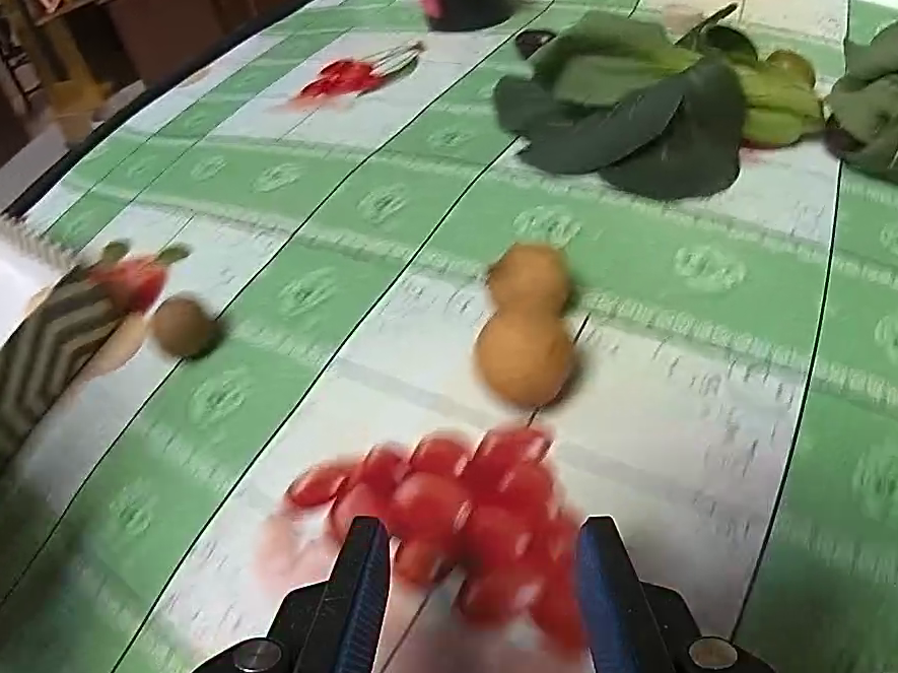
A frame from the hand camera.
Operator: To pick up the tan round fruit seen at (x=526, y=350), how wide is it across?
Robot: Somewhere near 25 millimetres.
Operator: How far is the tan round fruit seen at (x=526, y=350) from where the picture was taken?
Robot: 154 millimetres from the camera.
